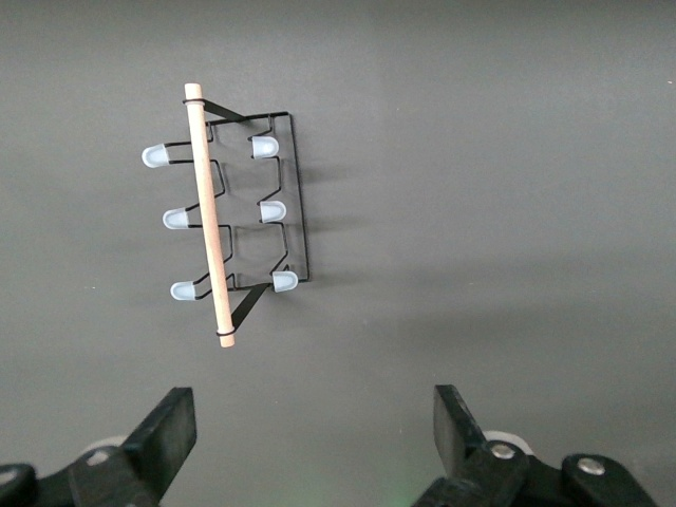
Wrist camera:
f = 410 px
Is the spot at <335, 424> less than 300 millimetres from the camera? nope
Please tell me the depth of the spot at <171, 141> as seen from the camera. A rough figure will do. Say it as you would aloud. five hundred forty-one millimetres
How far from the camera would you say the spot at <55, 26> is? A rough figure will do. Say it as you would aloud. five hundred fourteen millimetres
depth of the spot at <580, 290>
A rough figure will do. Say it as you would aloud. five hundred seventy-three millimetres
